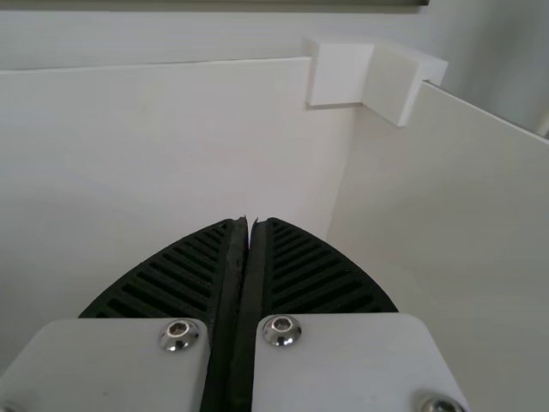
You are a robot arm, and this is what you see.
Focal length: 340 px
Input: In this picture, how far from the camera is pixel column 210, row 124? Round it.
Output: about 33 cm
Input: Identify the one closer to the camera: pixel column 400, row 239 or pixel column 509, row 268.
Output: pixel column 509, row 268
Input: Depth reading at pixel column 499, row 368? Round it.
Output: about 28 cm
